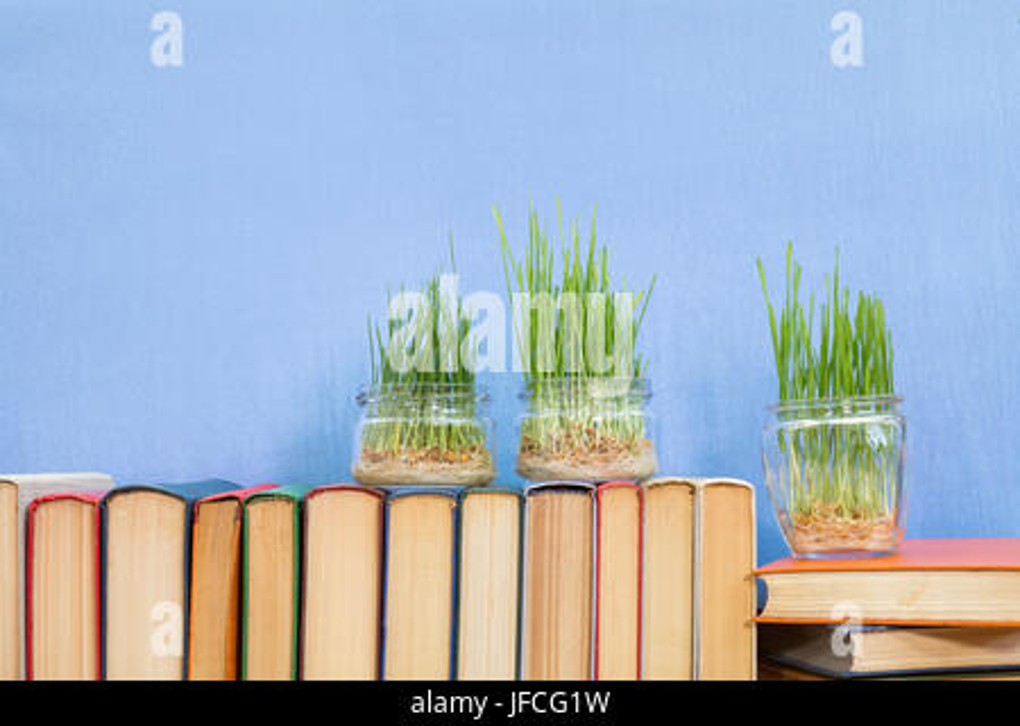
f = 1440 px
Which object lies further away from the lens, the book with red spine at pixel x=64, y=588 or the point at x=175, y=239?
point at x=175, y=239
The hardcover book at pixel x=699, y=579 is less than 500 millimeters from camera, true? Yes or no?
no
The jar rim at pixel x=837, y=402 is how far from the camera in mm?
813
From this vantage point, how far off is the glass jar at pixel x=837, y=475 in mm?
809
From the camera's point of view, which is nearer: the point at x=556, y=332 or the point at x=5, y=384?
point at x=556, y=332
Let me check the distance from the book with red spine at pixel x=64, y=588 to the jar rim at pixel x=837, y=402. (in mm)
431
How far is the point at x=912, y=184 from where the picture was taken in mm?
952
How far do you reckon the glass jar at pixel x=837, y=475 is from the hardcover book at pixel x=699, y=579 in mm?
111
